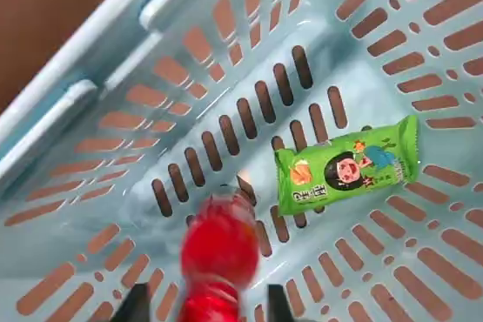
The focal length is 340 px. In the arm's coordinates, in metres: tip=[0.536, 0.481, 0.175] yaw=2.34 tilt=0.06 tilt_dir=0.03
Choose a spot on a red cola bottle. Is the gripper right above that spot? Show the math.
Red cola bottle: at (216, 261)
Going straight down, the gripper lands at: (209, 297)
Gap right in the picture ≈ 0.000 m
Gap up in the picture ≈ 0.000 m
Picture right, in the arm's axes = (cos(yaw), sin(yaw)) = (cos(2.34), sin(2.34)) = (-0.696, 0.718)
Picture up, in the arm's axes = (-sin(yaw), cos(yaw)) = (-0.718, -0.696)
Move = gap right * picture right + gap up * picture up = 0.000 * (-0.696, 0.718) + 0.000 * (-0.718, -0.696) = (0.000, 0.000) m
New position = tip + move = (0.536, 0.481) + (0.000, 0.000) = (0.536, 0.481) m
Distance to move = sqrt(0.000^2 + 0.000^2) = 0.000 m
Lined up (within 0.02 m)? 0.000 < 0.02, so yes
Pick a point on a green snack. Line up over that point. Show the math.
Green snack: at (347, 168)
Going straight down, the gripper lands at: (209, 297)
Gap right in the picture ≈ 0.101 m
Gap up in the picture ≈ 0.043 m
Picture right, in the arm's axes = (cos(yaw), sin(yaw)) = (cos(2.34), sin(2.34)) = (-0.696, 0.718)
Picture up, in the arm's axes = (-sin(yaw), cos(yaw)) = (-0.718, -0.696)
Move = gap right * picture right + gap up * picture up = 0.101 * (-0.696, 0.718) + 0.043 * (-0.718, -0.696) = (-0.101, 0.043) m
New position = tip + move = (0.536, 0.481) + (-0.101, 0.043) = (0.435, 0.524) m
Distance to move = sqrt((-0.101)^2 + 0.043^2) = 0.110 m
Lined up to begin with (within 0.02 m)? 0.110 >= 0.02, so no
